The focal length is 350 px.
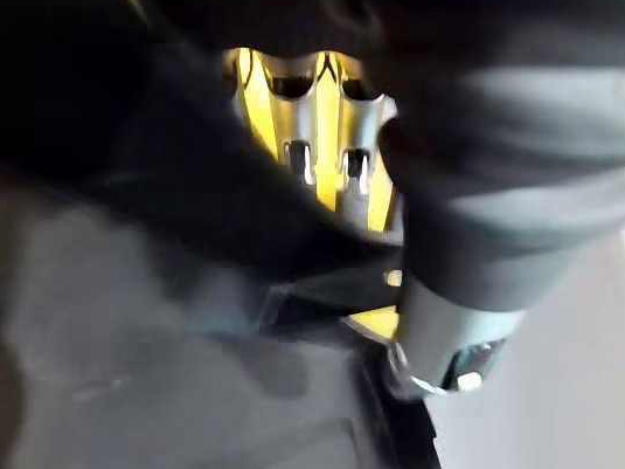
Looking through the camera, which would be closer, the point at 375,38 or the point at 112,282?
the point at 375,38

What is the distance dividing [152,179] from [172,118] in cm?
1.3

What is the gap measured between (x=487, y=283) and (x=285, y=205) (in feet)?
0.15

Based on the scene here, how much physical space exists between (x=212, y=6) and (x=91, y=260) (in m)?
0.05

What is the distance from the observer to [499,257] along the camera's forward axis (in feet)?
0.18

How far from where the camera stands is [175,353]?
2.89 inches

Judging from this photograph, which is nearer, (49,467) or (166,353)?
(49,467)

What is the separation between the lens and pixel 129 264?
0.08 metres

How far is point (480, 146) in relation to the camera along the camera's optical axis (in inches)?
1.84

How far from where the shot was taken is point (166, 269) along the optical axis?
0.08 metres

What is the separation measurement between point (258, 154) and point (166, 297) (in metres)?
0.04

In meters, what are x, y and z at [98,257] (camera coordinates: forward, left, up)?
(0.072, 0.041, -0.005)

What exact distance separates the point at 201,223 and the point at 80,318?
0.03 meters

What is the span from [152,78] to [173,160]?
1.5 cm

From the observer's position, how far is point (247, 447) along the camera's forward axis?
0.240 ft

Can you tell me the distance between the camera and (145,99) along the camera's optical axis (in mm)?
67

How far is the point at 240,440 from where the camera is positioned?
73mm

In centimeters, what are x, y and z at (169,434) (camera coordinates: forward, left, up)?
(6.2, 2.5, -3.5)

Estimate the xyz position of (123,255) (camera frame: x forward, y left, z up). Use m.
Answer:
(0.076, 0.039, -0.005)

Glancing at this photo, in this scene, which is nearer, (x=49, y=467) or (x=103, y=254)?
(x=49, y=467)

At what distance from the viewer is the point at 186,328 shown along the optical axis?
7.9cm
